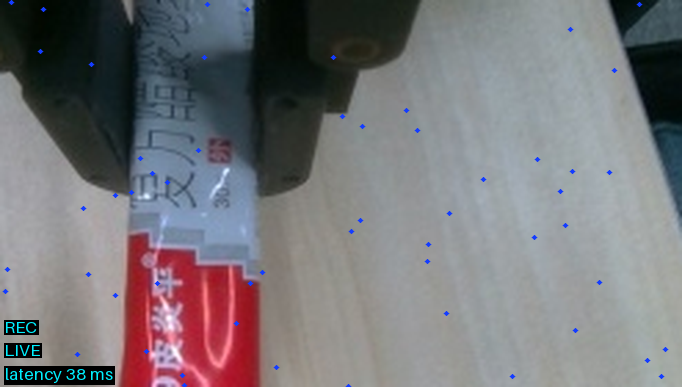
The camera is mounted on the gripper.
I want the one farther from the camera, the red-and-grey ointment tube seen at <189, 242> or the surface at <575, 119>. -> The surface at <575, 119>.
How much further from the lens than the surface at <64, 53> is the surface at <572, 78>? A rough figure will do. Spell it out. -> Eight centimetres.
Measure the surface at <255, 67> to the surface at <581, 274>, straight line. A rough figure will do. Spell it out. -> Nine centimetres.
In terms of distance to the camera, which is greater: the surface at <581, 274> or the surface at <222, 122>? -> The surface at <581, 274>.
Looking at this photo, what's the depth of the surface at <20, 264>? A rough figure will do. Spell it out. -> Eleven centimetres.
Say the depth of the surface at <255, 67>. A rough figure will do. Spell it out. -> Eight centimetres.
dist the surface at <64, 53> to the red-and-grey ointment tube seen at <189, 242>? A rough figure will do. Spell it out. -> Three centimetres.
